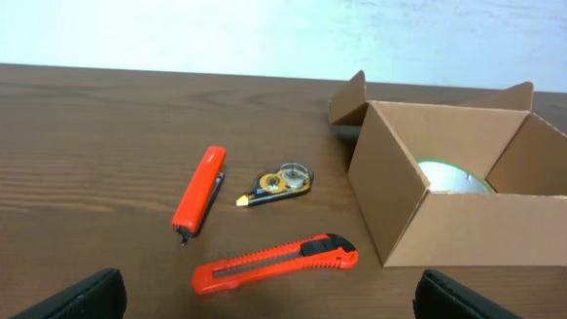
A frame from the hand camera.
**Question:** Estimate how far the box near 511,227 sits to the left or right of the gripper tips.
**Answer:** right: 198 mm

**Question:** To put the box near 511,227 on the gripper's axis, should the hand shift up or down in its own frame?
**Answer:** down

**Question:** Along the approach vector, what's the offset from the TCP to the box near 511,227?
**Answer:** approx. 140 mm

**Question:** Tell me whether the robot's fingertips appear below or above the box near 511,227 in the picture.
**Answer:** below

